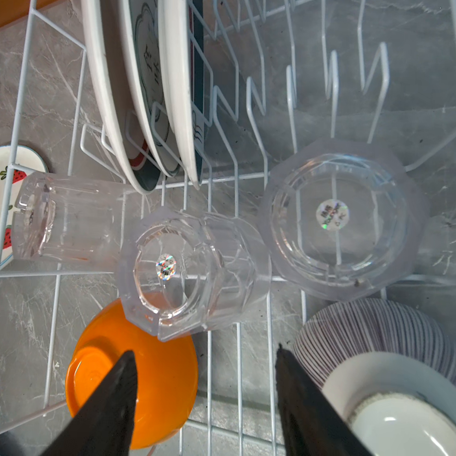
Along the viewing direction, how far away is the orange bowl seen at x=166, y=361 in centimetres? Just the number.
19.4
Left or right: where is the orange bowl seen at x=166, y=361 relative to the jaws?
left
